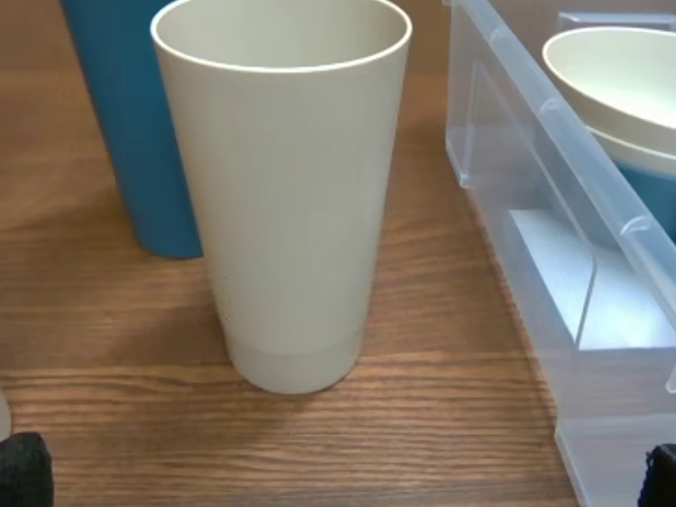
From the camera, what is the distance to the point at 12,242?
0.377 m

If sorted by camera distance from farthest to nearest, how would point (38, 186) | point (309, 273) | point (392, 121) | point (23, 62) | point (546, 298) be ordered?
point (23, 62), point (38, 186), point (546, 298), point (309, 273), point (392, 121)

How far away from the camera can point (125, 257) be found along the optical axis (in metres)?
0.369

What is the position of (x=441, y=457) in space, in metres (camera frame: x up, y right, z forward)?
(-0.090, 0.045, 0.264)

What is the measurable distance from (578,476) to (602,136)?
0.563 feet

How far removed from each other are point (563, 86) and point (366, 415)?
0.666ft

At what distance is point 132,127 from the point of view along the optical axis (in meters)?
0.307

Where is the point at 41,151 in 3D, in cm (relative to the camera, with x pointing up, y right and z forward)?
(7.8, -22.6, 46.4)

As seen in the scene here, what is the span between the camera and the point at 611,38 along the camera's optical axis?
0.401 metres

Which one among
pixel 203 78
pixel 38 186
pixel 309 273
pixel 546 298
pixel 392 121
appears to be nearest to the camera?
pixel 203 78

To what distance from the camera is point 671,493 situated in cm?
8.6

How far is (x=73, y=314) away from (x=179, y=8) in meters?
0.186

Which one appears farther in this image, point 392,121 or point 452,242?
point 452,242

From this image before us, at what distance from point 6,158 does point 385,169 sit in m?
0.352

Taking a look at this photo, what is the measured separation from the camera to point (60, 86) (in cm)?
55.2

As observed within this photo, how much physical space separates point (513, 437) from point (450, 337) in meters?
0.065

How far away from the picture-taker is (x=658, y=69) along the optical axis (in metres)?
0.411

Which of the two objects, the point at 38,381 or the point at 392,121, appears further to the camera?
the point at 38,381

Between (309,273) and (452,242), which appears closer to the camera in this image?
(309,273)

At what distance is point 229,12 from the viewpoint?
23.6cm

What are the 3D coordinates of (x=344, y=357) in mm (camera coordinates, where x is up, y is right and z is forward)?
(-49, 3, 287)

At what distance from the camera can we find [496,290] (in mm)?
347

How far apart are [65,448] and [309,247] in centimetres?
14.5
